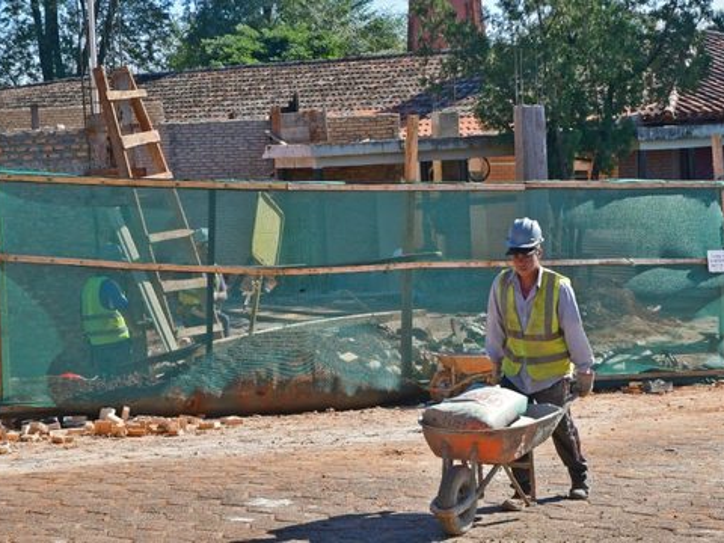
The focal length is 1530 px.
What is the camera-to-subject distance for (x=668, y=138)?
2874 cm

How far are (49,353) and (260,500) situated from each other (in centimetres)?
419

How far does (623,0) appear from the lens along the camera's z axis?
28.9m

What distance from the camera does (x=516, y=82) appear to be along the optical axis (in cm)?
2768

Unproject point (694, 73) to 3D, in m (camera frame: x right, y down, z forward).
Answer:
(6.27, -3.74, 28.88)

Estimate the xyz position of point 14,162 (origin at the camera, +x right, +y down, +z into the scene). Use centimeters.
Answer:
(-690, -217, 3044)

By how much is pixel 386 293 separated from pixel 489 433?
230 inches

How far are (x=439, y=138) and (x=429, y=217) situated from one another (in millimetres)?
15206

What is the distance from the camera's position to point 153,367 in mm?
12791

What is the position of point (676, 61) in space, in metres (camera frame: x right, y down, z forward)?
(5.94, -3.97, 28.93)

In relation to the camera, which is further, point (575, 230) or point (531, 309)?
point (575, 230)

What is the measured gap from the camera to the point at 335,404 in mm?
13383

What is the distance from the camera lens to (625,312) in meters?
14.3

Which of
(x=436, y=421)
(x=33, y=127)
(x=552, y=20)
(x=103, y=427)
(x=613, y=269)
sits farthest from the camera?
(x=33, y=127)

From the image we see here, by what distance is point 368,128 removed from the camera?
30797mm

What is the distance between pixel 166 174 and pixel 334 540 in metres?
8.40

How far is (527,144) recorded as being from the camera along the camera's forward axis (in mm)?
15842

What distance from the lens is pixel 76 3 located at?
5420cm

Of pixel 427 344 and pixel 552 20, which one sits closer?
pixel 427 344

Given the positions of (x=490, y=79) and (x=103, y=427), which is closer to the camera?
(x=103, y=427)

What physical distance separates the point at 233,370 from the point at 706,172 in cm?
1962

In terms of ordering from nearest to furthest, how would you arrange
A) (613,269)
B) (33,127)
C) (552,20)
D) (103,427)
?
(103,427), (613,269), (552,20), (33,127)

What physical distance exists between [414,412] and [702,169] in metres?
18.9
